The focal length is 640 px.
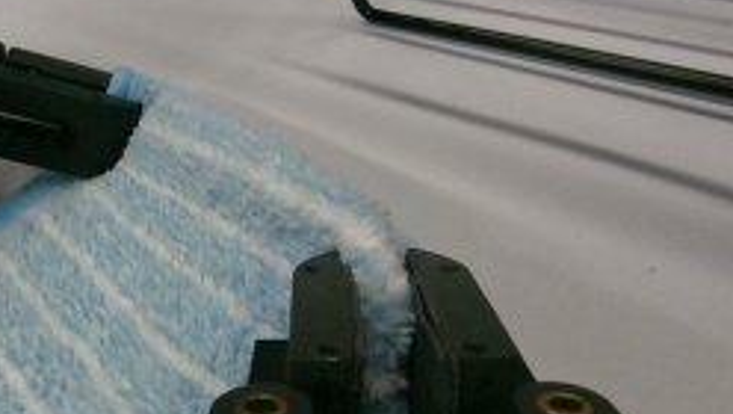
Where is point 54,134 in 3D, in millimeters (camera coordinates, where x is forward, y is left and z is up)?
(170, 85, 20)

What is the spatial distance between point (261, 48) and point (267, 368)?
6.26 inches

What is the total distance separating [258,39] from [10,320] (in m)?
0.12

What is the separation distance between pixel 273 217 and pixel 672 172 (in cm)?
8.6

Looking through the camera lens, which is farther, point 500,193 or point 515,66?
point 515,66

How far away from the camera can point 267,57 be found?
0.21 metres

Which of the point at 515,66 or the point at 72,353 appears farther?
the point at 515,66

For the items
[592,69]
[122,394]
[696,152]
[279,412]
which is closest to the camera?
[279,412]

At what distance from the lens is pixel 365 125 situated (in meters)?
0.18

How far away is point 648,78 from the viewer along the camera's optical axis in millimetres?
162

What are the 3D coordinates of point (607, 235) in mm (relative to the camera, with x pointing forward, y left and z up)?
(138, -50, -6)

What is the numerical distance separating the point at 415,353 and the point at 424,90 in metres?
0.11

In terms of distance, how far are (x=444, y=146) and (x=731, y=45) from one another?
0.230ft

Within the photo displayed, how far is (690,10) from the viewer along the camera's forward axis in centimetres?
17.2

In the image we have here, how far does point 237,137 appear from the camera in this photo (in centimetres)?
16.5

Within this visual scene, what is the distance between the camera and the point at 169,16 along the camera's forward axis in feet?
0.83

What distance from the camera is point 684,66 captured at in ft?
0.53

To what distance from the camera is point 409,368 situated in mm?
92

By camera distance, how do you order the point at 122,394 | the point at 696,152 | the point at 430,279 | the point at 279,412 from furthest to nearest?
the point at 696,152, the point at 122,394, the point at 430,279, the point at 279,412

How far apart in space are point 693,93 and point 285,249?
101 millimetres

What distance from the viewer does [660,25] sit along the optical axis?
0.17m

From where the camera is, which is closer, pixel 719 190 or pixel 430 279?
pixel 430 279

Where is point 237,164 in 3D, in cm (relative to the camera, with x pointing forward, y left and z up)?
(15.6, 3.2, 1.0)
